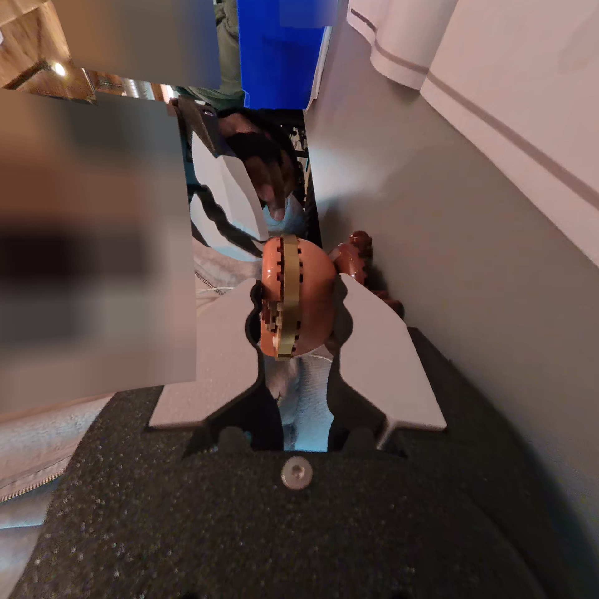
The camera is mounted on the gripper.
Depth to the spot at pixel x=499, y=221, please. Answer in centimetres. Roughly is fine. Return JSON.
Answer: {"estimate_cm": 8}
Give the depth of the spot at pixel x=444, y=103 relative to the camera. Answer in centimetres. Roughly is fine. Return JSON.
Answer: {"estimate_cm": 11}
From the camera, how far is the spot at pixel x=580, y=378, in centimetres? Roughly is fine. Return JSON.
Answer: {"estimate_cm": 6}
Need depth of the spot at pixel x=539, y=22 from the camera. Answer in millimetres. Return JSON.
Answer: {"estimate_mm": 71}
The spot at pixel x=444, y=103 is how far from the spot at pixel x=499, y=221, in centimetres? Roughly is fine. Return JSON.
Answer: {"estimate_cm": 6}
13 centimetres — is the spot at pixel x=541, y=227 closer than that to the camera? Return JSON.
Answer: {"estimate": true}
